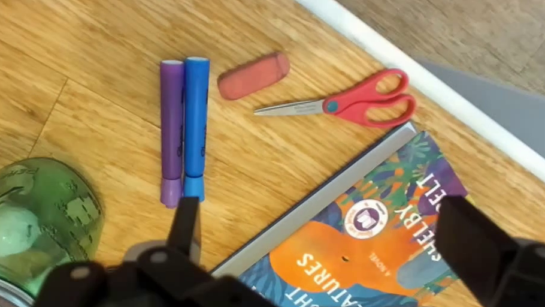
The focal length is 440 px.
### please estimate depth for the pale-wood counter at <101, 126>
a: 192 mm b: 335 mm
b

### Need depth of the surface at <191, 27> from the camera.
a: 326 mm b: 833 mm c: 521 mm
a

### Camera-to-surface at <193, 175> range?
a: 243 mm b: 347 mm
b

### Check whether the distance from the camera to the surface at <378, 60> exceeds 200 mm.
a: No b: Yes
b

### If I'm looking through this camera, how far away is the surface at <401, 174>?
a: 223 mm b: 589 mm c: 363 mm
c

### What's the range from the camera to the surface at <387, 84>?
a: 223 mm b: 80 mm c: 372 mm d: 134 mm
c

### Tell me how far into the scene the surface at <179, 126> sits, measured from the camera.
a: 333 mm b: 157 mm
a

